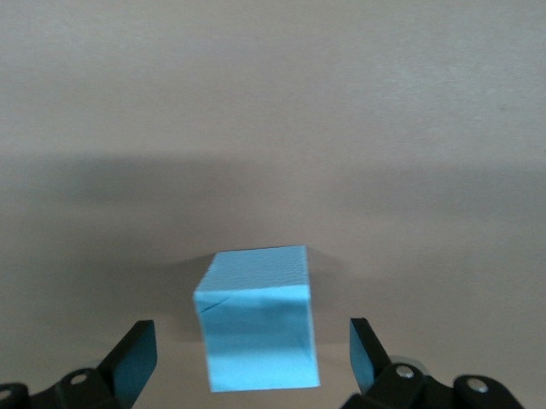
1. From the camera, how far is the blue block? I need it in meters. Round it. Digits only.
0.16
